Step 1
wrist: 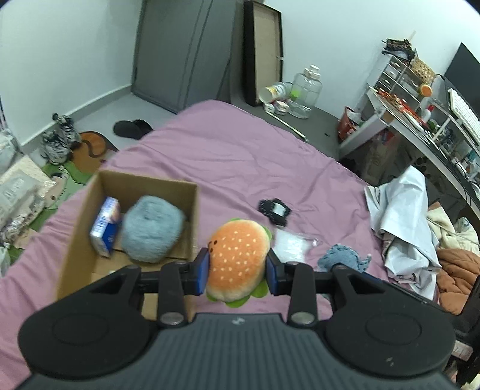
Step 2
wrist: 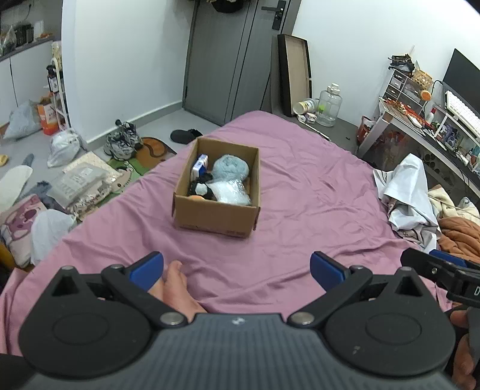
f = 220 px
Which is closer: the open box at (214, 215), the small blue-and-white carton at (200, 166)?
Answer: open box
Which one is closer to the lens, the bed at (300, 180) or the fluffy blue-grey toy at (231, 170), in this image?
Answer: fluffy blue-grey toy
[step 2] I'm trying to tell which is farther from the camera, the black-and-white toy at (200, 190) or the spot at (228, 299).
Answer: black-and-white toy at (200, 190)
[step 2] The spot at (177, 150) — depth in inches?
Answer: 54.1
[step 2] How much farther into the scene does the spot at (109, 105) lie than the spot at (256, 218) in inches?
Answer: 30.4
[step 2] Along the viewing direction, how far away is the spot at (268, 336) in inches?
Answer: 2.1
